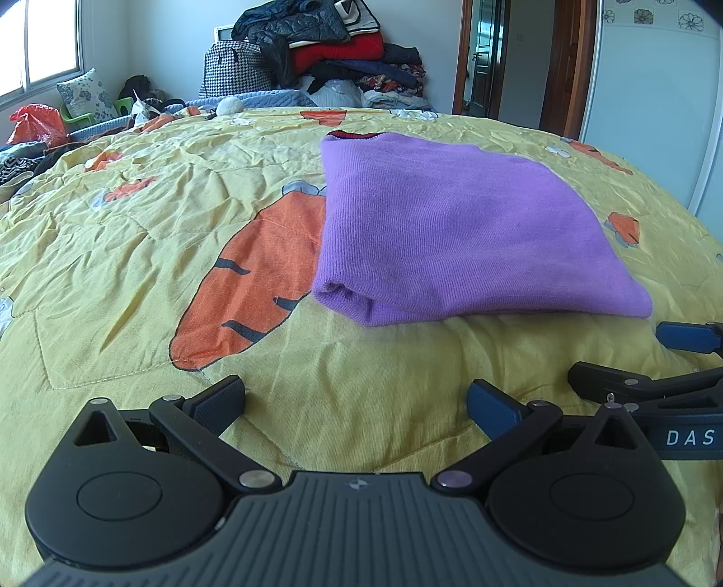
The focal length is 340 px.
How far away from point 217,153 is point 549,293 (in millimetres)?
434

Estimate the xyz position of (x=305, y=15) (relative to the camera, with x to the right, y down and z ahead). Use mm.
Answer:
(-297, -1663, 1396)

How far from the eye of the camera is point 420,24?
1668mm

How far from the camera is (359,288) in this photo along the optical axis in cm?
15.7

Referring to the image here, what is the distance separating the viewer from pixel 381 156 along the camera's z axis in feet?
0.886

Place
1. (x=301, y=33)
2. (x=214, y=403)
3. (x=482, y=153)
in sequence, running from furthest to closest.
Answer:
(x=301, y=33)
(x=482, y=153)
(x=214, y=403)

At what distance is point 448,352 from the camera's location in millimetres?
161

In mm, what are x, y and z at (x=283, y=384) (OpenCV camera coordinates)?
(-33, 36, 148)

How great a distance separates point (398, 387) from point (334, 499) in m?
0.094

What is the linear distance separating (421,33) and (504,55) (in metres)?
1.960

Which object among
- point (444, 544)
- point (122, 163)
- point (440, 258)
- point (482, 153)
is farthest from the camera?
point (122, 163)

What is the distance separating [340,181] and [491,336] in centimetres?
13.9

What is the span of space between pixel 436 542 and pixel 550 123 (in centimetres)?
287.3

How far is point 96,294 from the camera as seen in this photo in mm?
189

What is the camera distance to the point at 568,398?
0.452ft

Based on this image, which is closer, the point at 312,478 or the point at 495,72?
the point at 312,478

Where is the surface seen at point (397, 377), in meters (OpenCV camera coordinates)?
(0.018, 0.033, 0.151)

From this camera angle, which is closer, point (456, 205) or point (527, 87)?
point (456, 205)

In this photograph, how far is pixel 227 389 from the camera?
0.399 feet

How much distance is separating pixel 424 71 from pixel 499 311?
2.275 meters

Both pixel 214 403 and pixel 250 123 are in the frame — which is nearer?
pixel 214 403

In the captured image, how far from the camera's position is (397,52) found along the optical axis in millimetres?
1661

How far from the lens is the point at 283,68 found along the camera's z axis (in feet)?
5.004
